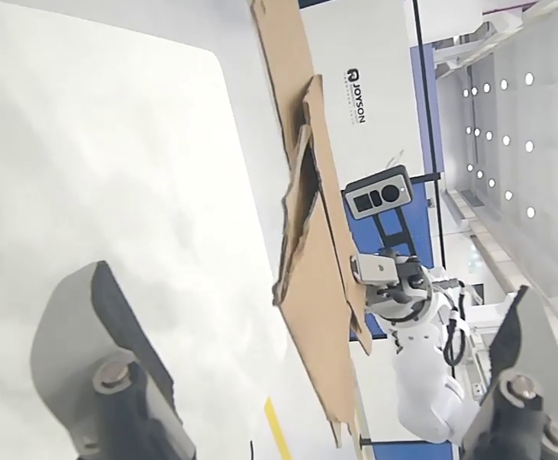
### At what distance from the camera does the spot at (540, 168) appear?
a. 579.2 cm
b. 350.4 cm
a

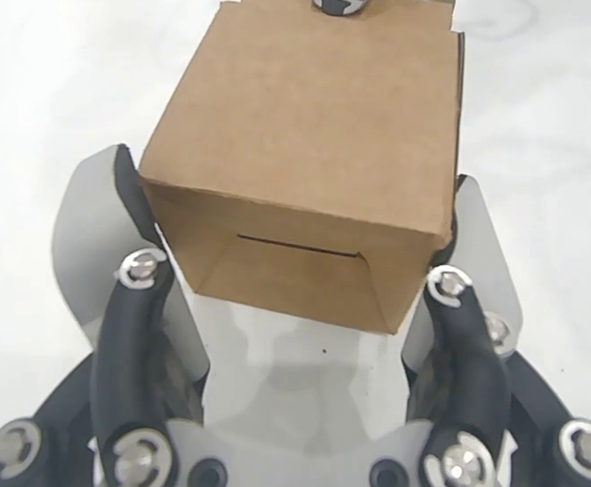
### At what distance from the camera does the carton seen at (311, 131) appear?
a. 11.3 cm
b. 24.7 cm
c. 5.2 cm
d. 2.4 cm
a

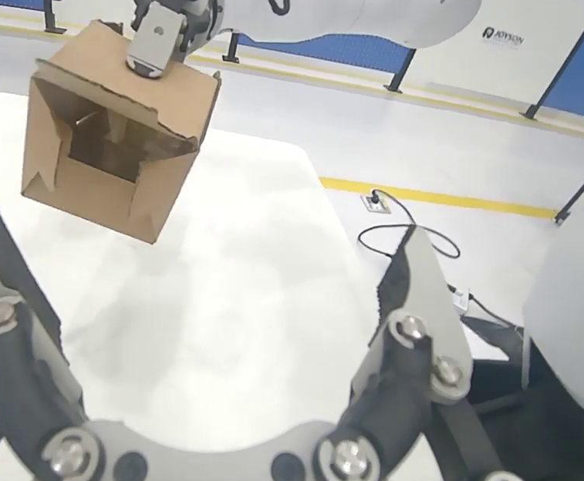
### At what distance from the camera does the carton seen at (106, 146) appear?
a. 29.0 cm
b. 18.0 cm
b

